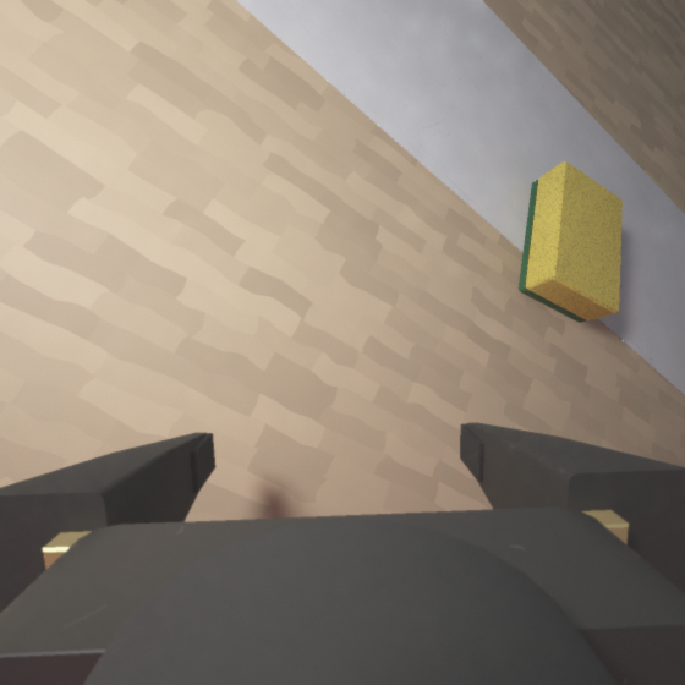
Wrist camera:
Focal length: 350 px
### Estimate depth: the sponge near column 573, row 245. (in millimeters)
About 267 millimeters from the camera.

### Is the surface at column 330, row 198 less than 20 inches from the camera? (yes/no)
Yes

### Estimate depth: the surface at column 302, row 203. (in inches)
It's about 9 inches away.

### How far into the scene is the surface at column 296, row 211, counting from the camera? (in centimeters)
About 22 centimeters from the camera.

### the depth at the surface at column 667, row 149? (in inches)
17 inches from the camera.

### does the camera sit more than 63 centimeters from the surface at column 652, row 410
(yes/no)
No

